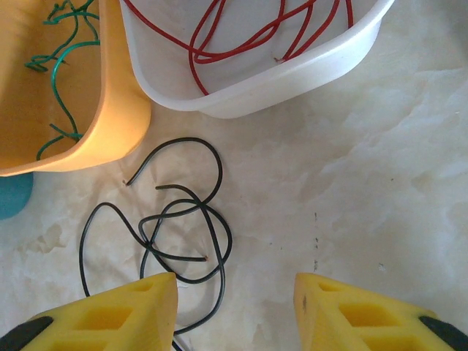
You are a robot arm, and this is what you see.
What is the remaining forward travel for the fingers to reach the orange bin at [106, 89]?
around 13.2 centimetres
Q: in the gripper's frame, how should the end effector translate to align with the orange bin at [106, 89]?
left by 8.7 centimetres / up by 4.3 centimetres
